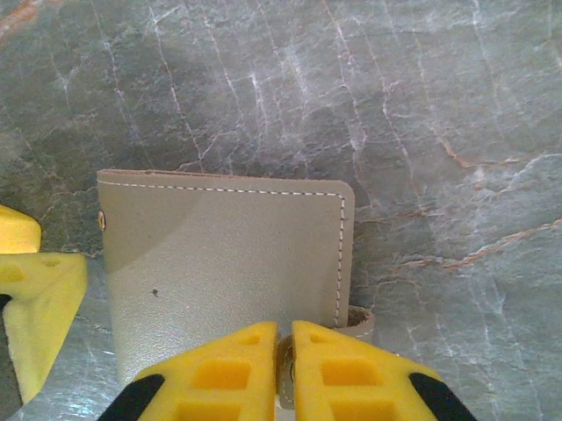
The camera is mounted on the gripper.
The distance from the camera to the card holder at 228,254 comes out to 9.7 centimetres.
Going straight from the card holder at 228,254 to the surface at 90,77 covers 7.7 centimetres.
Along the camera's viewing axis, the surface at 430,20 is 9.0 centimetres out.
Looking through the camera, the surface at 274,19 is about 9.8 centimetres away.
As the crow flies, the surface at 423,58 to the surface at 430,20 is 0.9 centimetres.
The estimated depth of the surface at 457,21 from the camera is 8.9 centimetres.
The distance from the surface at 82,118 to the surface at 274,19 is 7.4 centimetres.
